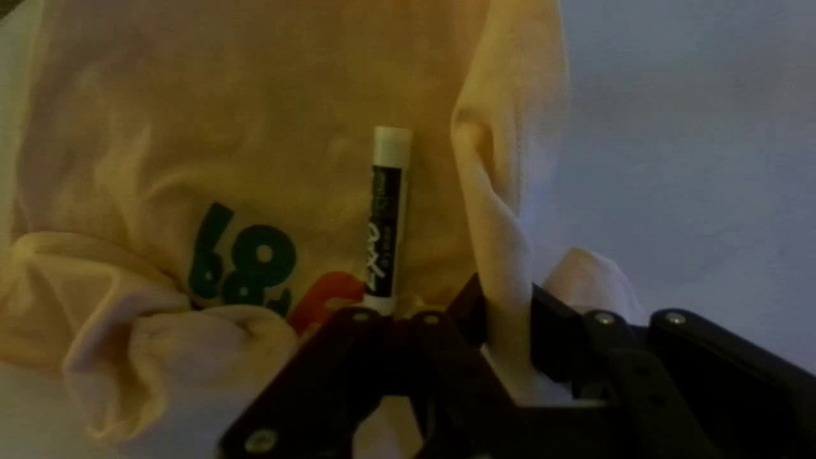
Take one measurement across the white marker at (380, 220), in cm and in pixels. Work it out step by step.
Physical span ≈ 1.6 cm
Endpoints: (369, 220), (402, 222)
Span in pixels = √((402 − 369)² + (222 − 220)²) = 33 px
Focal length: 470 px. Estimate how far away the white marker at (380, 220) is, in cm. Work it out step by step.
Depth = focal length × physical span ÷ span in pixels = 470 × 1.6 ÷ 33 = 22.8 cm
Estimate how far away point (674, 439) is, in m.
0.075
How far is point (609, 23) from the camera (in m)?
0.219
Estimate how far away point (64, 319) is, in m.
0.244
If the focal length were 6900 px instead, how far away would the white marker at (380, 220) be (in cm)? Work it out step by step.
Depth = focal length × physical span ÷ span in pixels = 6900 × 1.6 ÷ 33 = 334.5 cm
